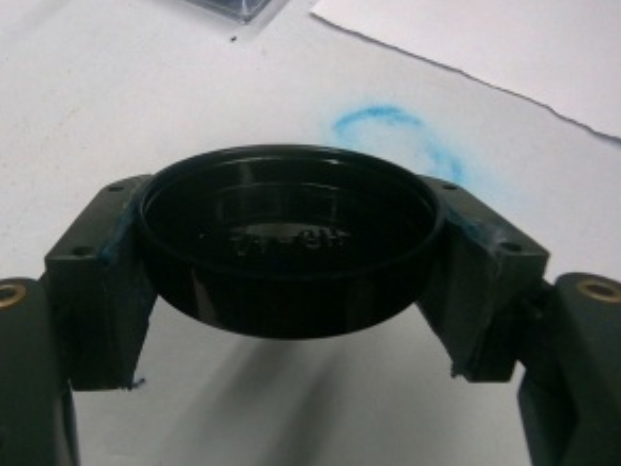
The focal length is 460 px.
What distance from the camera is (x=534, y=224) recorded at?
0.492 feet

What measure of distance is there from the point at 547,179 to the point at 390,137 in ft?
0.168

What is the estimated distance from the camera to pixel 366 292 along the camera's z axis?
0.075 m

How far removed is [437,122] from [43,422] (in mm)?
152

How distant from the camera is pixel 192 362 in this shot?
0.412 ft

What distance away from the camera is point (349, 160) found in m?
0.104

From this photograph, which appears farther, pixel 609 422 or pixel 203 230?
pixel 203 230

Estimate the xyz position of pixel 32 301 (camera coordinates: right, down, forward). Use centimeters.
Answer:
(-4.3, 1.0, 6.6)

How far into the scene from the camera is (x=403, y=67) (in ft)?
0.587

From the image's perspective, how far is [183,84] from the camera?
17.2 cm

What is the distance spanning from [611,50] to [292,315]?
178 millimetres

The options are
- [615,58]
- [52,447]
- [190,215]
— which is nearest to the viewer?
[52,447]

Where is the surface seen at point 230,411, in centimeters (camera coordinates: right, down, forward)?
(-2.1, 4.8, 12.0)

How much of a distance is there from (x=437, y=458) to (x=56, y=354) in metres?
0.097

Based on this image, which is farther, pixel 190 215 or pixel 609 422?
pixel 190 215

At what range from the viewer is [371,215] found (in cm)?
10.4

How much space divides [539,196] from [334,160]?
0.271 ft

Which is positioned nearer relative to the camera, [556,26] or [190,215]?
[190,215]

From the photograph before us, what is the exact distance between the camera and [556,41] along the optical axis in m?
0.186

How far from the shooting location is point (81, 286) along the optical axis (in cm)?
7.0

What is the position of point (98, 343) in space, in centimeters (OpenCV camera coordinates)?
(-3.5, 1.9, 7.3)

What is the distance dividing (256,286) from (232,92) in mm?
120

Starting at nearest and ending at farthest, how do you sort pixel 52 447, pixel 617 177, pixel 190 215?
pixel 52 447 → pixel 190 215 → pixel 617 177
